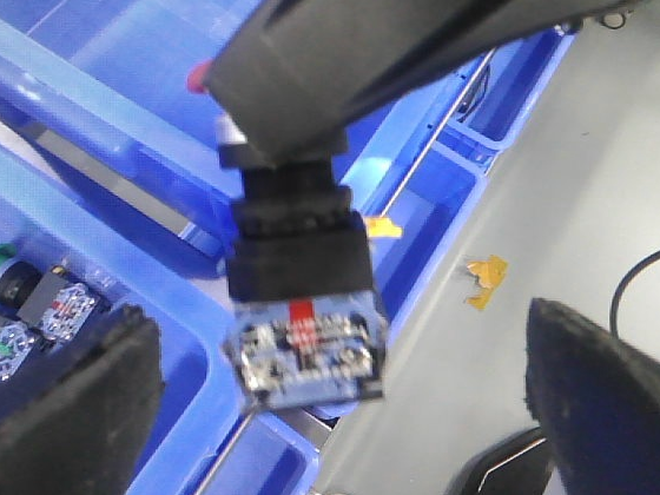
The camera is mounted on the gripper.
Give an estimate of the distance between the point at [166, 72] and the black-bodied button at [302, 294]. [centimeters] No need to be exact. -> roughly 38 centimeters
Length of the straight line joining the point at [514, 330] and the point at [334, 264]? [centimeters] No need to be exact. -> roughly 113 centimeters
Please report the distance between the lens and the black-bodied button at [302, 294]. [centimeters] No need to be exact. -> roughly 12 centimeters
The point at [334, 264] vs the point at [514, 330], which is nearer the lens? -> the point at [334, 264]
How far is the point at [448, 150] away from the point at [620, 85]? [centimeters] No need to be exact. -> roughly 80 centimeters
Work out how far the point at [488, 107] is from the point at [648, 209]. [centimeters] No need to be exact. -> roughly 47 centimeters
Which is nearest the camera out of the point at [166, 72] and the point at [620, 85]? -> the point at [166, 72]
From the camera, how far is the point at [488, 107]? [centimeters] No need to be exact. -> roughly 113 centimeters
